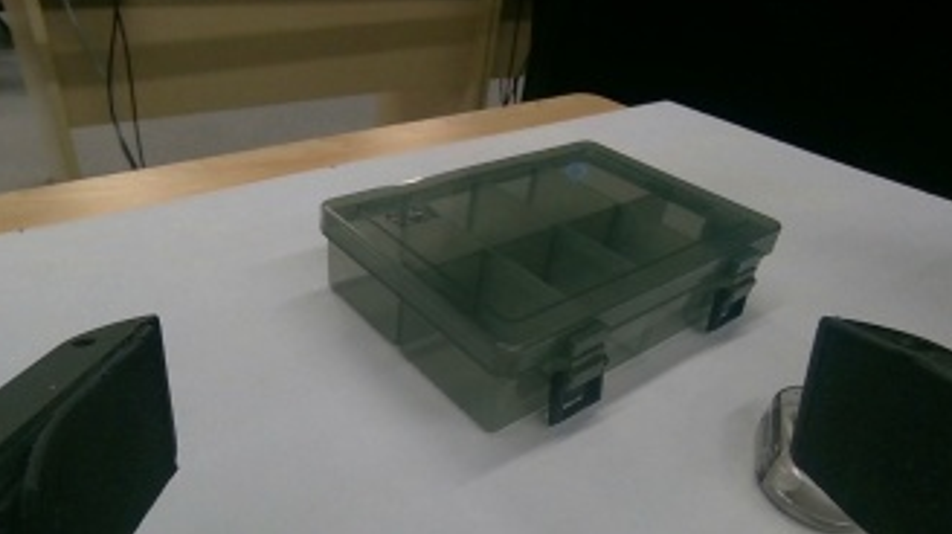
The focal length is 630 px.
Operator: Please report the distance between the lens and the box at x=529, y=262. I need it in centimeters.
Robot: about 28.6 cm
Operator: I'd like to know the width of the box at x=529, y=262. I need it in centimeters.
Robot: about 20.7 cm
